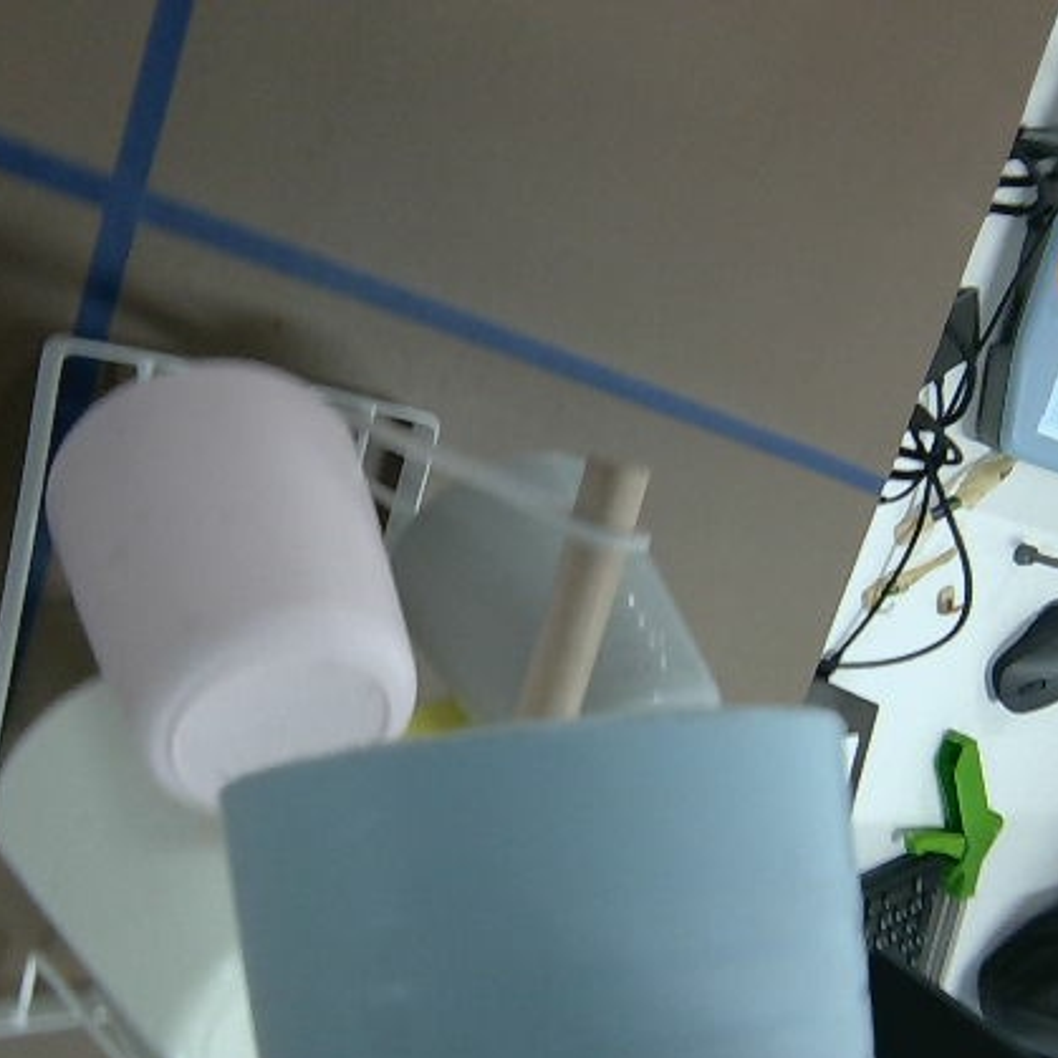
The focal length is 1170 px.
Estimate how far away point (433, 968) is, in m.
0.102
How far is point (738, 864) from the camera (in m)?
0.106
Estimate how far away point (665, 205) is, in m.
0.435
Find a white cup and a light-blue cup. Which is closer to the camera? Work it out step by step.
White cup: at (210, 516), depth: about 22.8 cm
Light-blue cup: at (554, 958), depth: about 10.1 cm
Compare the depths: 10.1 < 22.8
Closer to the camera: light-blue cup
